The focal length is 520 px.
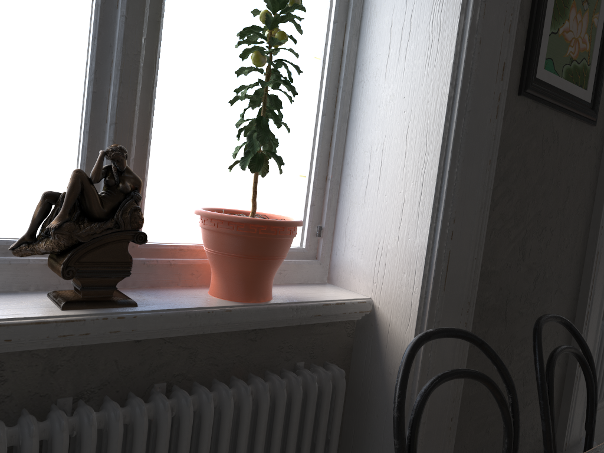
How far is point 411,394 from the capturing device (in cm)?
139

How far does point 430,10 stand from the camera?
4.53 feet

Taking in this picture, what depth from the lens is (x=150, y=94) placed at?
1.24 m

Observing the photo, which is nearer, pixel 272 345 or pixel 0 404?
pixel 0 404

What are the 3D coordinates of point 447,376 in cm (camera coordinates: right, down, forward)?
(27, 32, 113)

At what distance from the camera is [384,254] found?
4.81 feet

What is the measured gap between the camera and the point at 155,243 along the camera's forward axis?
4.28 ft

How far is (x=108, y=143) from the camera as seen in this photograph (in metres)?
1.17

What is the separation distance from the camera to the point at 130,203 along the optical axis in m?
1.07

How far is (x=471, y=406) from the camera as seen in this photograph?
1.60 m

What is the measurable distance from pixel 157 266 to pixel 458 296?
31.2 inches

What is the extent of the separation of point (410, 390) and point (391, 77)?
0.86 metres

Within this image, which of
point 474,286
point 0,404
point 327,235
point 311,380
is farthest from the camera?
point 327,235

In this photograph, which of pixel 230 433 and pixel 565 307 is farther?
pixel 565 307

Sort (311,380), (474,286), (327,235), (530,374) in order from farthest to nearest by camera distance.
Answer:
(530,374) → (327,235) → (474,286) → (311,380)

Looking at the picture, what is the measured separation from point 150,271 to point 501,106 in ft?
3.33

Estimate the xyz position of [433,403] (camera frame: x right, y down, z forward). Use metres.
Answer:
(0.30, 0.48, 1.42)

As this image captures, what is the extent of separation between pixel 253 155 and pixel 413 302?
0.56 meters

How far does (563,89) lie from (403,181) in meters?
0.69

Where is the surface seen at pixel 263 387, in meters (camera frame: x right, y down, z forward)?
(-0.14, 0.38, 1.23)

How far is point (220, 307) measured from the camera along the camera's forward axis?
1177 mm

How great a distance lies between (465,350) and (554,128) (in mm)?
784

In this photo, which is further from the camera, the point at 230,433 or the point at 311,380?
the point at 311,380
